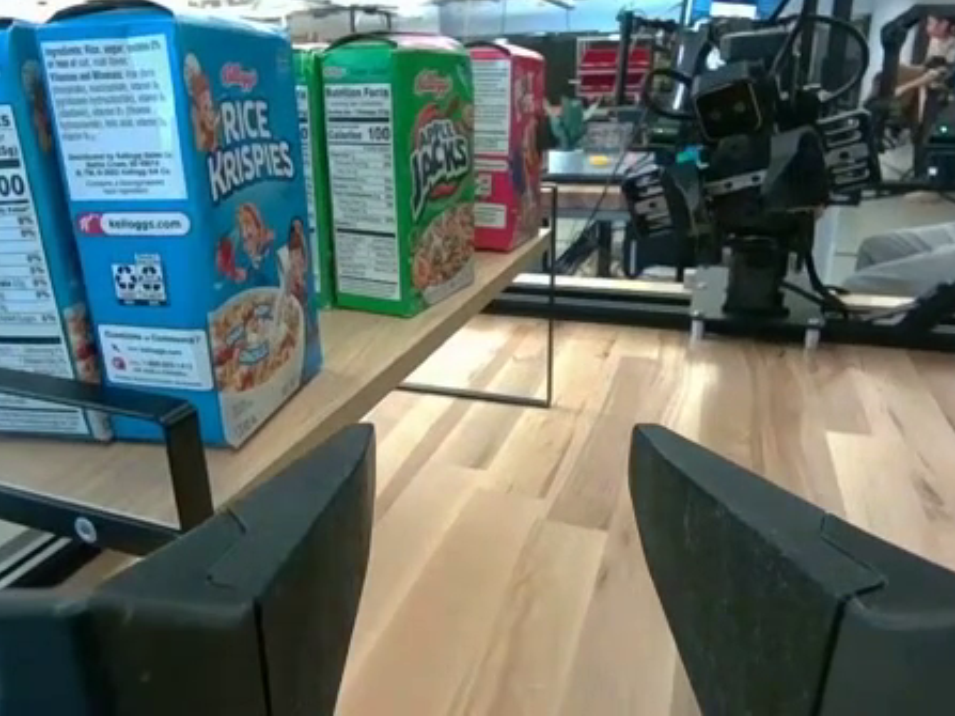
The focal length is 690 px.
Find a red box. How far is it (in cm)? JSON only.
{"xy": [509, 67], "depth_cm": 40.9}
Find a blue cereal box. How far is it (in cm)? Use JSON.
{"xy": [167, 84], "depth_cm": 17.2}
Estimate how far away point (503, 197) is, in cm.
43.5
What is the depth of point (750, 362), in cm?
64.3
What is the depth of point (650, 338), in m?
0.715
